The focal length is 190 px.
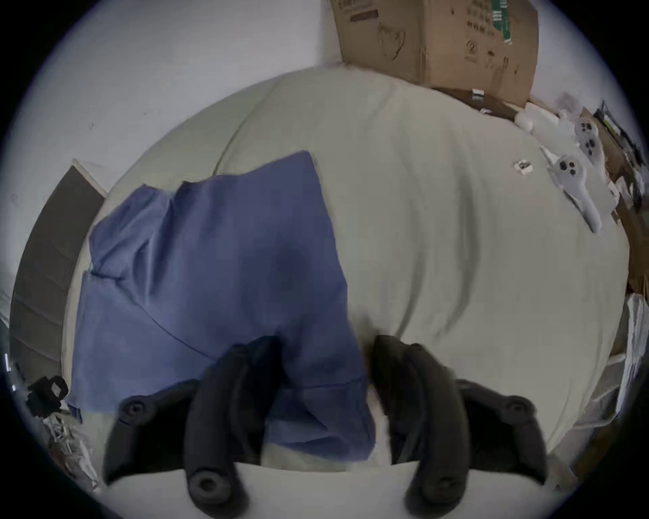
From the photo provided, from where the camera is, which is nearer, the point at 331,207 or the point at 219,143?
the point at 331,207

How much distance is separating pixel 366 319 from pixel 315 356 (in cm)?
3.5

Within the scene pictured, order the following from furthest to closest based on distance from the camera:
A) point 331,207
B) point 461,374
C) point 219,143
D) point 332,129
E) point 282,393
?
point 219,143 > point 332,129 > point 331,207 > point 282,393 > point 461,374

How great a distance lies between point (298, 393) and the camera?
95 millimetres

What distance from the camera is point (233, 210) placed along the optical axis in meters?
0.158

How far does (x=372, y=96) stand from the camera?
0.801ft

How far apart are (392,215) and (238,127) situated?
1.043 feet

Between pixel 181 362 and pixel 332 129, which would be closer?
pixel 181 362

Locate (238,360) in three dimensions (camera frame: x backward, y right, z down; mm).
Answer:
(-73, -38, 45)

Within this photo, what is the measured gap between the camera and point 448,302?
0.096m

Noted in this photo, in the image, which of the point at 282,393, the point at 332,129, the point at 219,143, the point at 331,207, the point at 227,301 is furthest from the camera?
the point at 219,143

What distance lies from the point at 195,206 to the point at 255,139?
129 millimetres

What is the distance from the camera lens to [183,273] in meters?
0.139

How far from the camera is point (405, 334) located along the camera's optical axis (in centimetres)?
9.4

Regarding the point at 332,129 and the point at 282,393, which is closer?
the point at 282,393

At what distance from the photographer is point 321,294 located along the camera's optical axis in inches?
4.40

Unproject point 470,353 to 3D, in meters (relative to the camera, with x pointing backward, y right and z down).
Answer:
(-0.080, 0.083, 0.053)

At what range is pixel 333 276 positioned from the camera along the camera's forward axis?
0.116 m

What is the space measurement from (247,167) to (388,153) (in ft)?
0.495

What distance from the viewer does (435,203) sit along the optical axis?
0.416 ft

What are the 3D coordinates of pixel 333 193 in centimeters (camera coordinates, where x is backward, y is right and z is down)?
(-14.6, 0.7, -5.3)

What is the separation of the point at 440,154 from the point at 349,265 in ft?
0.500

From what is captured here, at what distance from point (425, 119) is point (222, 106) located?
0.594 metres
